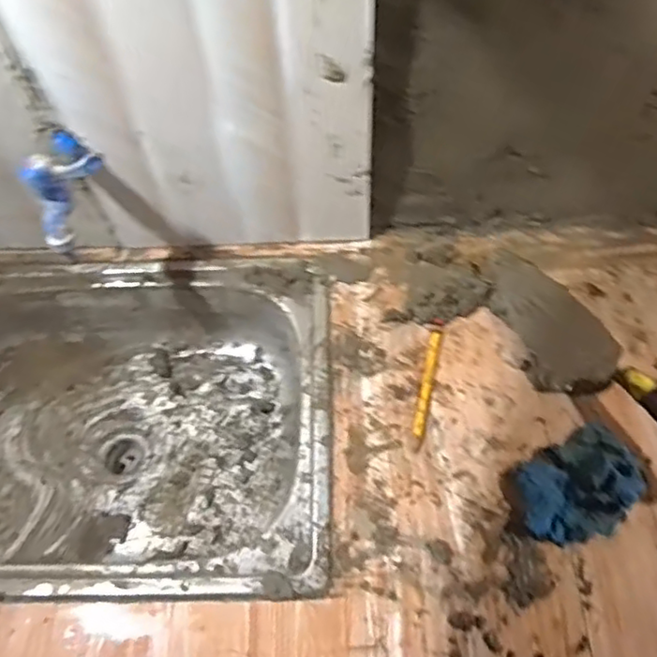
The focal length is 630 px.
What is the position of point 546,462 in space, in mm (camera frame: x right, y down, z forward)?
(217, 134, 627)

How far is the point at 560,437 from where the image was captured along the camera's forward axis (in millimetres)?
651

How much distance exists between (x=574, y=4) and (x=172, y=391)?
0.64 metres

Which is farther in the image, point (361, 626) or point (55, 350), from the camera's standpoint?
point (55, 350)

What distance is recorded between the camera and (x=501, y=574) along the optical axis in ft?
1.91

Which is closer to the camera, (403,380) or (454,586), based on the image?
(454,586)

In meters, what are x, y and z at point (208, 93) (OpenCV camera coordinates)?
(-0.119, -0.231, 0.628)

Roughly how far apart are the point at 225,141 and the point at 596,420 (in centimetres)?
49.2

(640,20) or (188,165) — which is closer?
(640,20)

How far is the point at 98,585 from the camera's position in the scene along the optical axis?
59.1 centimetres

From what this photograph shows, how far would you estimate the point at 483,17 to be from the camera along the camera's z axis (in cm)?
58.0

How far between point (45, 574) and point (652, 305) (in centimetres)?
71.6

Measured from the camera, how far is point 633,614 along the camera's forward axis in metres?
0.56

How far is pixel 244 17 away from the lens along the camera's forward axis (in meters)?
0.56

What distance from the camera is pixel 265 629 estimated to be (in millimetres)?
565

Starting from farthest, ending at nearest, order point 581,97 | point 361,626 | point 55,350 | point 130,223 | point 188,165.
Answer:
point 55,350 > point 130,223 > point 188,165 > point 581,97 > point 361,626

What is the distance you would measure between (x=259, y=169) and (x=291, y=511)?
37.6 cm

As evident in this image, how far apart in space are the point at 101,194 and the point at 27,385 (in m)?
0.32

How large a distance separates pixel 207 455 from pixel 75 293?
0.27 meters

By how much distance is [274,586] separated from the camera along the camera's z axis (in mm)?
582

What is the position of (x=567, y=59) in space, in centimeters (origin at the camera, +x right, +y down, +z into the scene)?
(22.7, -25.5, 61.1)

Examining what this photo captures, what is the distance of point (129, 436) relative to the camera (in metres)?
0.83

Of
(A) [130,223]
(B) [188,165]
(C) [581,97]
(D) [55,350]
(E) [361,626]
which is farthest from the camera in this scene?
(D) [55,350]
